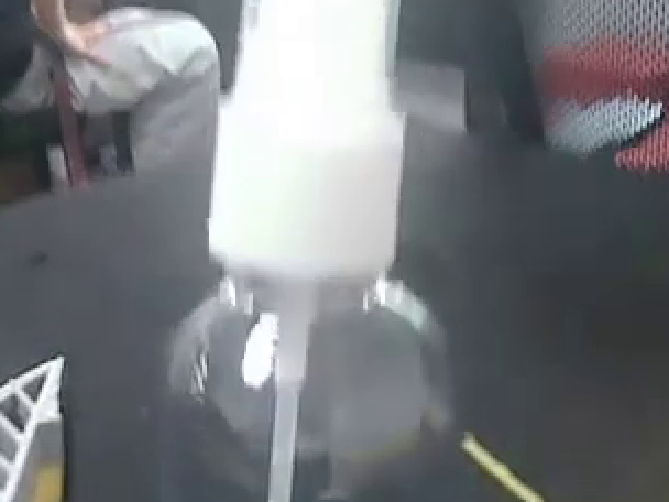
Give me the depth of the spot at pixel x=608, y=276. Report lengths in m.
~0.403 metres
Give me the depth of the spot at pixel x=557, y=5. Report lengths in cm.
~48.1 centimetres
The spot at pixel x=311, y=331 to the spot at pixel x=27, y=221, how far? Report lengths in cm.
~36.7 centimetres
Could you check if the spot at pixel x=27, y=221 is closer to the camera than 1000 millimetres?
yes
